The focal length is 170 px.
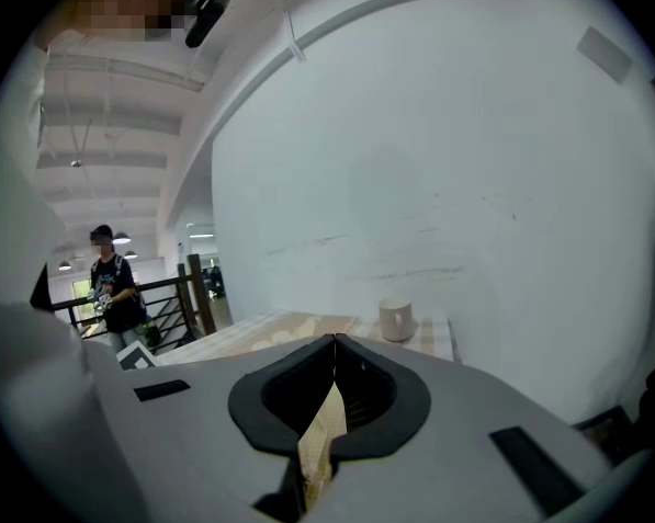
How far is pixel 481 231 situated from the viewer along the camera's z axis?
32.5cm

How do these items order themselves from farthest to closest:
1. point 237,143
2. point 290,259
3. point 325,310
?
point 237,143 → point 290,259 → point 325,310

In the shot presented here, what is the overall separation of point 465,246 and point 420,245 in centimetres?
12.0

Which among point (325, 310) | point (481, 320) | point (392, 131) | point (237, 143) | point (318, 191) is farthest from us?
point (237, 143)

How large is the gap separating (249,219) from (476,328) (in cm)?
105.6

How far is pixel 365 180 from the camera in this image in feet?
1.548

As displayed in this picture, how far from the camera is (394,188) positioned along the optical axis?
431 mm

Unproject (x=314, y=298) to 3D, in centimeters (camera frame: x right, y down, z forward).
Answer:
(-5.3, 15.0, 65.9)

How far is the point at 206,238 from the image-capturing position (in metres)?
3.866

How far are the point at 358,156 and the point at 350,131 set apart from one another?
0.104m

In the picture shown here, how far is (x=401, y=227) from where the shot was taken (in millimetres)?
441

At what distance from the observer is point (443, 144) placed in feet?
1.087

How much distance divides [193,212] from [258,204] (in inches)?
156.31

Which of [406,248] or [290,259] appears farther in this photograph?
[290,259]

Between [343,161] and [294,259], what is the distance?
16.56 inches

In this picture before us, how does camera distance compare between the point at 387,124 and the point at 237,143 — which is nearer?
the point at 387,124

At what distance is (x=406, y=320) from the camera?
13.93 inches

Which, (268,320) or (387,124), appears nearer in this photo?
(387,124)

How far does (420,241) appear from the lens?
0.417 metres

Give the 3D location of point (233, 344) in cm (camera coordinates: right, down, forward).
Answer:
(-31.7, 28.1, 48.7)

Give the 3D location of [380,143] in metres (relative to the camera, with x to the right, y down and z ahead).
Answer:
(0.159, -0.361, 0.424)

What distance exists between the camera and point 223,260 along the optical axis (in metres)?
1.103

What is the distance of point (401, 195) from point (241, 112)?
1.190m
